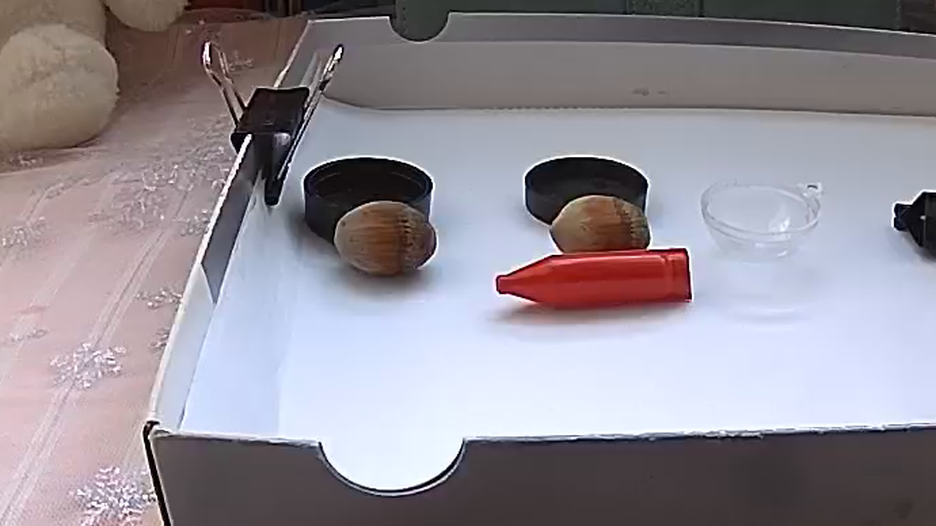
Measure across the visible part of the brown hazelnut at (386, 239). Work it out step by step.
Physical span ≈ 2.3 cm
Edge pixels: (334, 239), (432, 239)
Apparent span = 432 - 334 = 98 px
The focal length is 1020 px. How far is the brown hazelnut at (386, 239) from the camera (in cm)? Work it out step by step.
Distance from the camera = focal length · physical span / apparent span = 1020 · 2.3 / 98 = 23.9 cm
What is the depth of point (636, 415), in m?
0.204
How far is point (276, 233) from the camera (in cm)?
24.9
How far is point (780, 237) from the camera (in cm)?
25.0
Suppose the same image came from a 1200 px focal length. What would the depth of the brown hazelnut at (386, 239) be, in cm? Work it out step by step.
Distance from the camera = focal length · physical span / apparent span = 1200 · 2.3 / 98 = 28.2 cm
